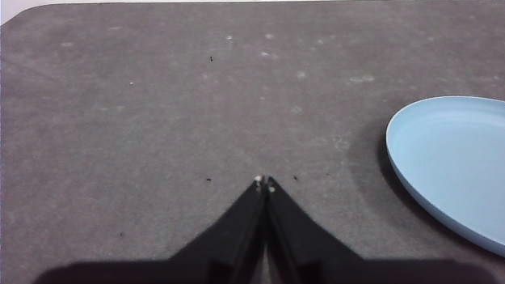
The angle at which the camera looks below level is 37 deg.
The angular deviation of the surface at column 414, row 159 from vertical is 83 deg.
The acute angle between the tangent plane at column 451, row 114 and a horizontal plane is 40 deg.
